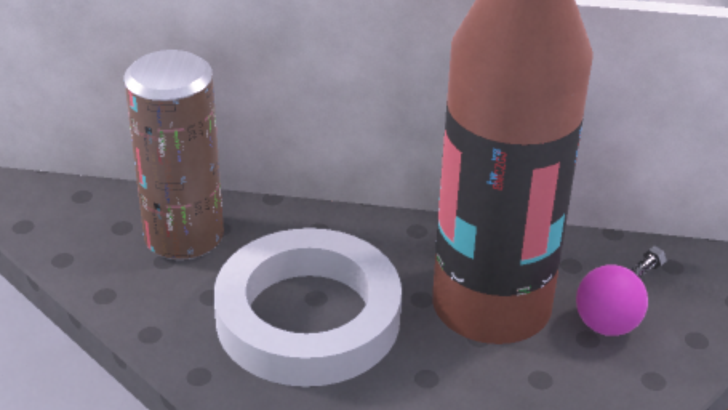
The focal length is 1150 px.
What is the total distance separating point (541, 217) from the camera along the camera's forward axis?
647 millimetres

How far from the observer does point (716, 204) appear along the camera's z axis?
2.515ft

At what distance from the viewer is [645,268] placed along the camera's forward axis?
2.458 ft

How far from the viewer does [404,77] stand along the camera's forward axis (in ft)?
2.421

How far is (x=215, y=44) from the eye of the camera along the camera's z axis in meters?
0.742

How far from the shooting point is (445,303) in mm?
707
